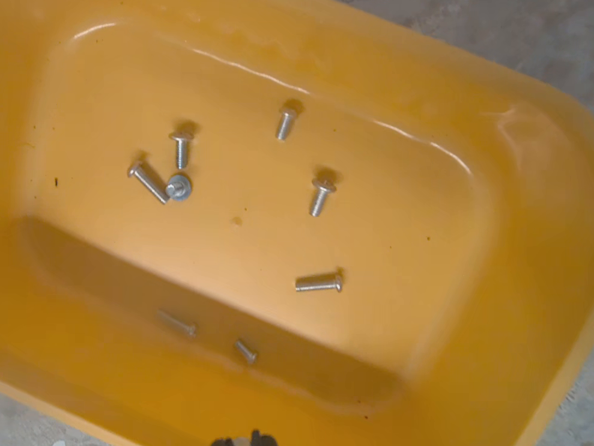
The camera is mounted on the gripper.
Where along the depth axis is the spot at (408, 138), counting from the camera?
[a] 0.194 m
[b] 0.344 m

[a] 0.194 m

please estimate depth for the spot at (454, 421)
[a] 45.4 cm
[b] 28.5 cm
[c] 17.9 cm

[c] 17.9 cm

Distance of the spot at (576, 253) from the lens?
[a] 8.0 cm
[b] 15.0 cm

[b] 15.0 cm

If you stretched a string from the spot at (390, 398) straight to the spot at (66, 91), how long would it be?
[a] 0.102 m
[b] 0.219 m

[b] 0.219 m

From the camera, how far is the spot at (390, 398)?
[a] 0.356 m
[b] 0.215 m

[b] 0.215 m

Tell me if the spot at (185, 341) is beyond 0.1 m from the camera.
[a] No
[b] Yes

[b] Yes

